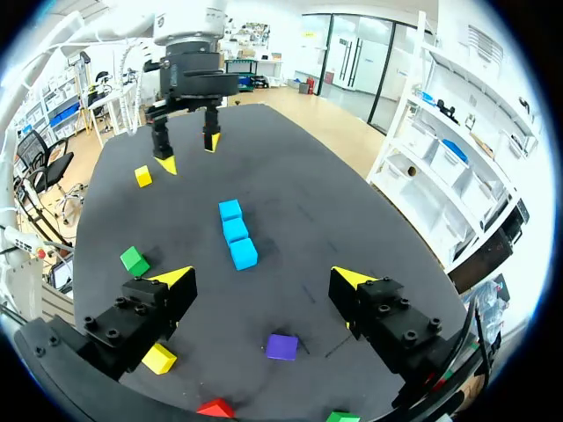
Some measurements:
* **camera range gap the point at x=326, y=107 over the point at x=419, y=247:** 2.8 meters
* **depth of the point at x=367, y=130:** 2.7 meters
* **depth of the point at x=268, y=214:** 0.3 meters
